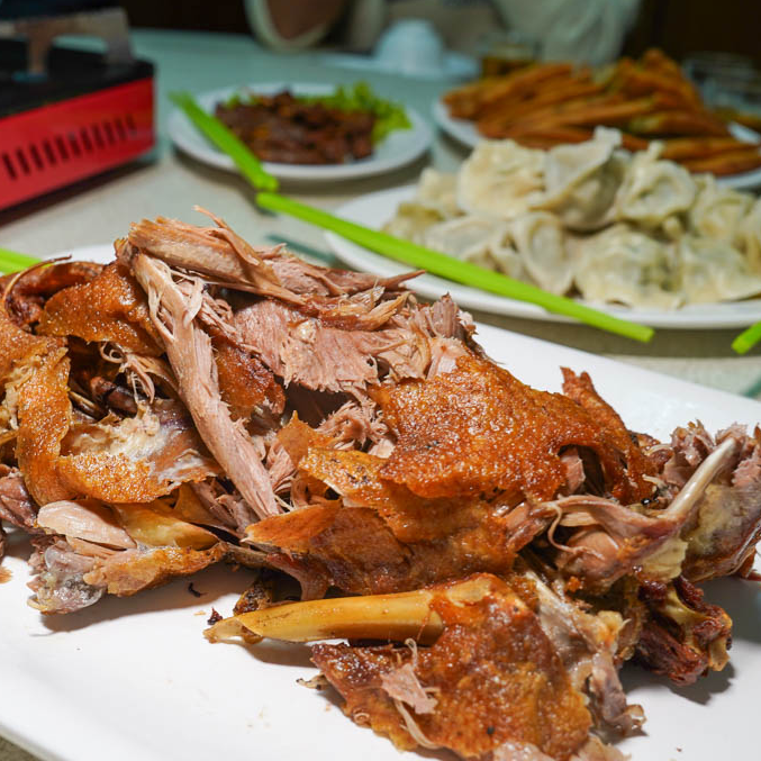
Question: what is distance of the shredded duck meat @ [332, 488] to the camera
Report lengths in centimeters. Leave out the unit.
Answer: 36.3

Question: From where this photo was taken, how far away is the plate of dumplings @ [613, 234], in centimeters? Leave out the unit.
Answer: 61.6

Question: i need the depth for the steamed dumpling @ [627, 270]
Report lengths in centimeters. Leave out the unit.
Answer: 58.1

